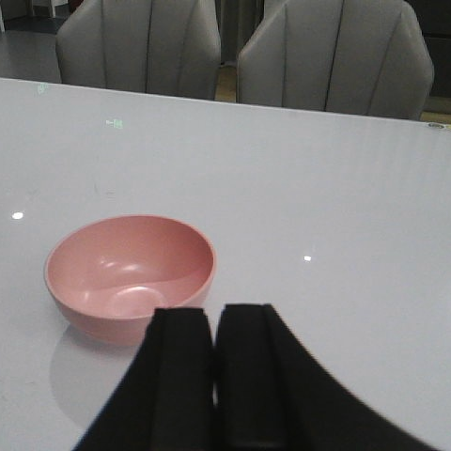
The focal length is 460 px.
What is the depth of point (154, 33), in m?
1.32
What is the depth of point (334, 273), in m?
0.45
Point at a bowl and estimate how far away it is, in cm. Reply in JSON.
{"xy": [121, 268], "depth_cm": 40.5}
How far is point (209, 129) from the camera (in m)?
0.76
